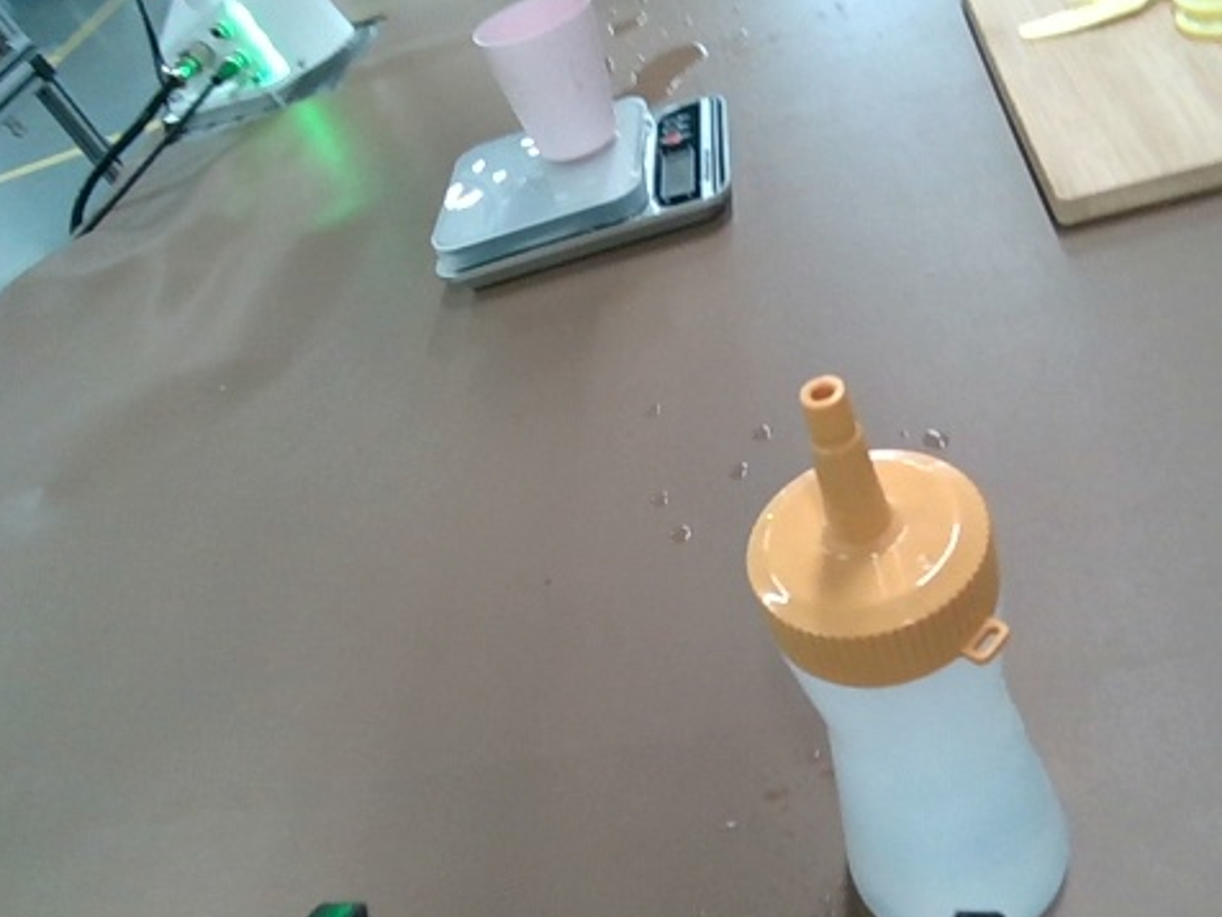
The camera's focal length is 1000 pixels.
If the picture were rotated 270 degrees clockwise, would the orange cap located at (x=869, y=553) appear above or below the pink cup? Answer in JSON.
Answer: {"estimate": "above"}
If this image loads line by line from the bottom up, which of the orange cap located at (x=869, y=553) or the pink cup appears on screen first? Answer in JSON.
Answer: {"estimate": "the orange cap"}
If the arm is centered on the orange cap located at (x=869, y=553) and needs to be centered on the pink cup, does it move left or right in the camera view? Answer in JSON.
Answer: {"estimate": "left"}
